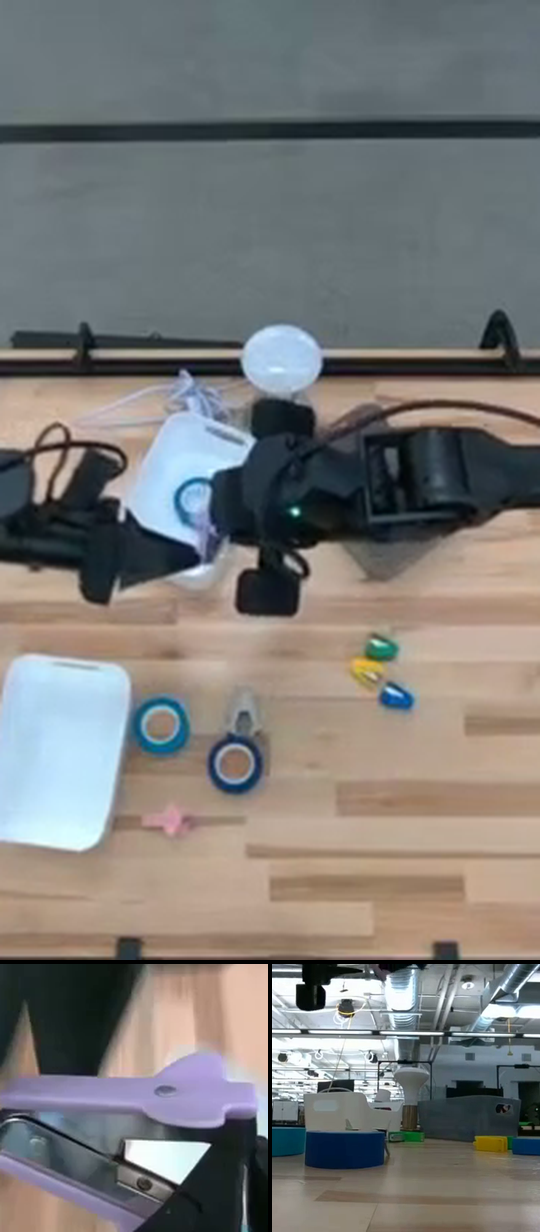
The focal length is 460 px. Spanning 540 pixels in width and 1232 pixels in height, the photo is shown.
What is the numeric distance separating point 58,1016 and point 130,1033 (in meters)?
0.33

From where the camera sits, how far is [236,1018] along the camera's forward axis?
0.48 m

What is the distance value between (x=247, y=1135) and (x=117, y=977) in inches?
2.22

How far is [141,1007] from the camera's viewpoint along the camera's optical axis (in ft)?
1.52

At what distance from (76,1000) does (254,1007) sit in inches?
16.00

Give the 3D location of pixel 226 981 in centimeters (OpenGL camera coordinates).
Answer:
(10.5, 13.1, -50.2)

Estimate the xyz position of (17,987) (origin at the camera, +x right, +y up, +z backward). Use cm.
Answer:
(-2.1, 2.1, -8.7)

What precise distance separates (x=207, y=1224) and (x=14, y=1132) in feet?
0.17

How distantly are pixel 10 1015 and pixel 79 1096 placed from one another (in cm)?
2.0

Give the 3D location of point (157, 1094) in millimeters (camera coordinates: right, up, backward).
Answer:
(5, 1, -92)

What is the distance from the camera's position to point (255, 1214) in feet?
0.28

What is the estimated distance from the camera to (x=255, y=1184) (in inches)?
3.35

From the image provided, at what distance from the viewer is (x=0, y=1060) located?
89 mm

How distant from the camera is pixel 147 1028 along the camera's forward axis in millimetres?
457

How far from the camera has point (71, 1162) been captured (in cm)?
10.2

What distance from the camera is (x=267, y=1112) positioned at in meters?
0.39

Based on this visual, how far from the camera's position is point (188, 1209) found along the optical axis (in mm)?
69
